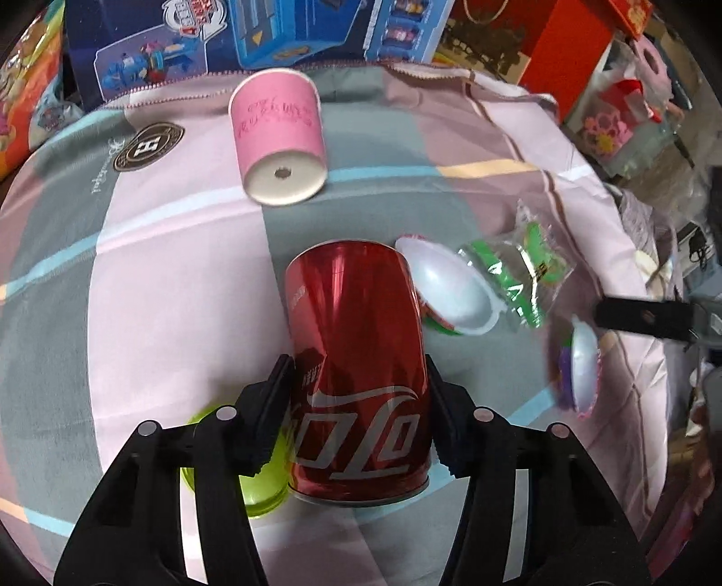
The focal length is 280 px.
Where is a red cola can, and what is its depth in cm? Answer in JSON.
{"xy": [356, 374], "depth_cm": 7.9}
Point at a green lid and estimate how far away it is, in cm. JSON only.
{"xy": [255, 482], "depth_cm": 10.0}
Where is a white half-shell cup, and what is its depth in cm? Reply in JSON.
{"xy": [451, 297], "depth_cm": 14.4}
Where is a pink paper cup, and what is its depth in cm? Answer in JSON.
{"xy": [280, 135], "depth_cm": 13.3}
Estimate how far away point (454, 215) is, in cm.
20.1
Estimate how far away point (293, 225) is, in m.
0.169
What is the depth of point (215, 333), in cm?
13.1
